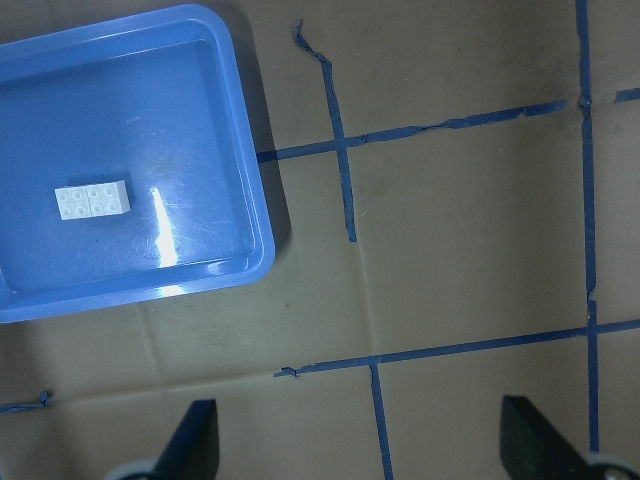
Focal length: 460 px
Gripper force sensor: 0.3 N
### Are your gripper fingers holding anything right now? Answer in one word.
No

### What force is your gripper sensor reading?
My gripper force sensor reads 0.3 N.

### I want to know how far the white blocks at pixel (92, 200) is from the camera. Give it in mm.
461 mm

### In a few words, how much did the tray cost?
Can't tell from the photo.

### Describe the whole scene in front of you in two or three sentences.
A blue tray sits at the upper left on a brownish surface, with two white blocks side by side inside it. Strips of blue tape run across the surface, crossing in several places. My dark gripper fingers are visible at the bottom edge, spread apart.

